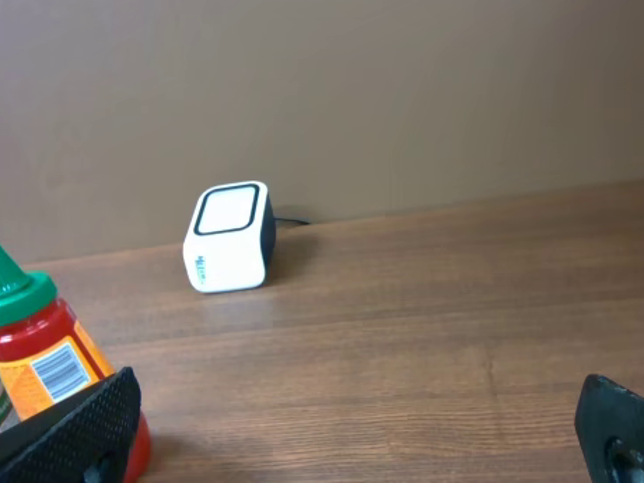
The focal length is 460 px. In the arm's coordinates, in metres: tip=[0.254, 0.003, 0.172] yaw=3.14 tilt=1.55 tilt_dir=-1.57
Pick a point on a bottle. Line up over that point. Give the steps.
Bottle: pixel (49, 361)
Where the gripper would land: below the image
Gap right in the image ≈ -0.189 m
Gap up in the image ≈ 0.126 m
Image right, in the arm's axes = (cos(yaw), sin(yaw)) = (cos(3.14), sin(3.14)) = (-1.000, 0.002)
Image up, in the arm's axes = (-sin(yaw), cos(yaw)) = (-0.002, -1.000)
Move = gap right × image right + gap up × image up = -0.189 × (-1.000, 0.002) + 0.126 × (-0.002, -1.000) = (0.189, -0.126) m
New position = tip + move = (0.254, 0.003) + (0.189, -0.126) = (0.443, -0.123) m
Distance to move = √(0.189² + (-0.126)²) = 0.227 m
Lined up before moving (within 0.02 m)? 0.227 ≥ 0.02, so no
